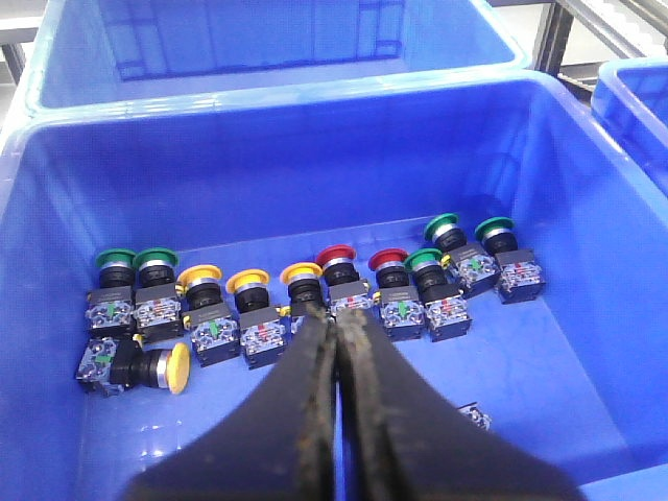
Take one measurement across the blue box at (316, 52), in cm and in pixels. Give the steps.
True size ≈ 42.1 cm
Edges: (33, 58), (519, 49)
Size in the image = sqrt((519 - 33)^2 + (58 - 49)^2) = 486 px
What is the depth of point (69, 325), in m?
0.39
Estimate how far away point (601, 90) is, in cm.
43.7
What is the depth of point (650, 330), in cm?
34.7
